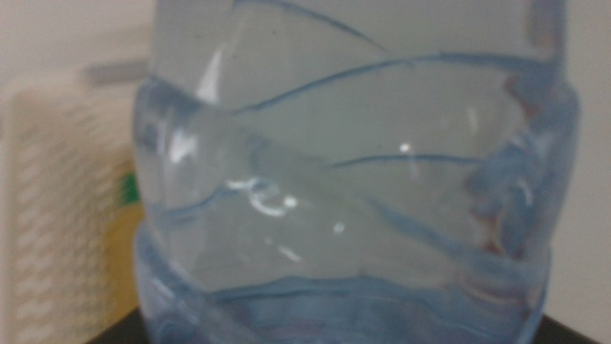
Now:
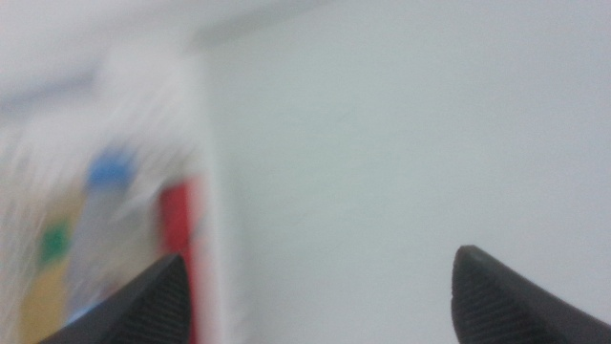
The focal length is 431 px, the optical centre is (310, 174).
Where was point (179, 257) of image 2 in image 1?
on the gripper
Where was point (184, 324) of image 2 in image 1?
on the gripper
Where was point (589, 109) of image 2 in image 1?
out of view
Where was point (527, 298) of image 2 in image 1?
on the gripper
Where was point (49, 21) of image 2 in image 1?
out of view
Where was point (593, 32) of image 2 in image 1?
out of view
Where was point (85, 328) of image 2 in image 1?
on the gripper
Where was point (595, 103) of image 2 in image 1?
out of view
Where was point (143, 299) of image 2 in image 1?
on the gripper
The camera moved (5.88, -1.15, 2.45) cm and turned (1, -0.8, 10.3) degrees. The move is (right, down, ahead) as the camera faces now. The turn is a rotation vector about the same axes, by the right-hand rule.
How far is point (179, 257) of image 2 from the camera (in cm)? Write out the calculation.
Match in image 1: it moves with the camera, so can't triangulate
Depth ≈ 11.3 cm
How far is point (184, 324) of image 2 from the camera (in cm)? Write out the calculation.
Match in image 1: it moves with the camera, so can't triangulate
Depth ≈ 11.3 cm
